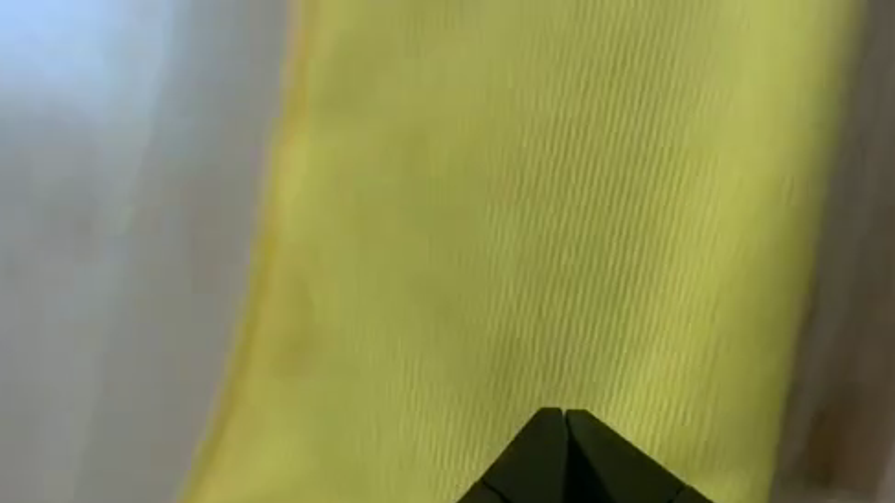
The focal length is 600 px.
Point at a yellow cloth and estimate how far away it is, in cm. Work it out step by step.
Location: (554, 155)
Endpoints: (254, 275), (809, 275)
Size in the image = 809 - 254 = 555 px
Real size ~ 15.2 cm
Depth = focal length * real size / size in the image = 600 * 15.2 / 555 = 16.4 cm
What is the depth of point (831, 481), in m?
0.150
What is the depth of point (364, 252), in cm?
16.9
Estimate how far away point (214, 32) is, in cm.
17.7
